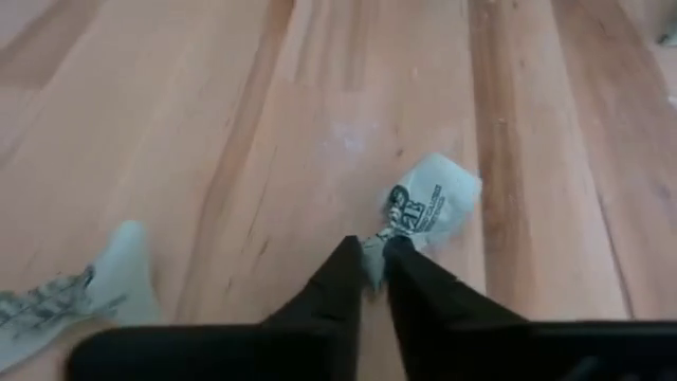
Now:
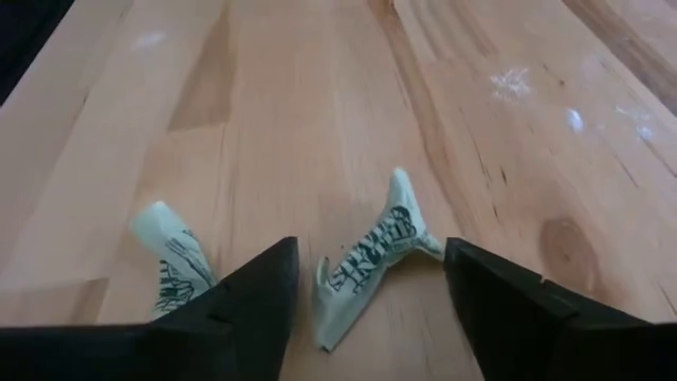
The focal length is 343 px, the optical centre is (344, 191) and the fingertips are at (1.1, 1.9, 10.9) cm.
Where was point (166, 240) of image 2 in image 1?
out of view
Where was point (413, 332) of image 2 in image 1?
out of view
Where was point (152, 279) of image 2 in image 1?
out of view
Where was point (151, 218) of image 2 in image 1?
out of view
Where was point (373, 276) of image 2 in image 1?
[46, 328]
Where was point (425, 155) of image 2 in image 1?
[206, 191]
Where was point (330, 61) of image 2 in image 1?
[187, 51]
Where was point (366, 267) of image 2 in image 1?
[27, 318]
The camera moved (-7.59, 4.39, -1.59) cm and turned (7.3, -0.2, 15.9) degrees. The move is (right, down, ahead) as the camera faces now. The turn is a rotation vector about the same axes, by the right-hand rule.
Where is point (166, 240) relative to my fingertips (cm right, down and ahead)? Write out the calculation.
Same point in image 1: out of view, so can't triangulate
Depth ≈ 10.8 cm
Right of the camera = (x − centre x) × depth ÷ focal length = (166 − 344) × 10.8 ÷ 343 = -5.6 cm
Down from the camera = (y − centre y) × depth ÷ focal length = (240 − 191) × 10.8 ÷ 343 = 1.5 cm
Offset = (right, down, depth) − fingertips = (-5.6, 1.5, 10.8) − (1.1, 1.9, 10.9) = (-6.7, -0.4, -0.1) cm
Between the fingers? no
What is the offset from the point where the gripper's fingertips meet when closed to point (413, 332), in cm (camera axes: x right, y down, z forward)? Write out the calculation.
Same point in image 1: out of view, so can't triangulate
Depth ≈ 9.8 cm
Right of the camera = (x − centre x) × depth ÷ focal length = (413 − 344) × 9.8 ÷ 343 = 2.0 cm
Down from the camera = (y − centre y) × depth ÷ focal length = (332 − 191) × 9.8 ÷ 343 = 4.0 cm
Offset = (right, down, depth) − fingertips = (2.0, 4.0, 9.8) − (1.1, 1.9, 10.9) = (0.9, 2.1, -1.1) cm
Between the fingers? maybe
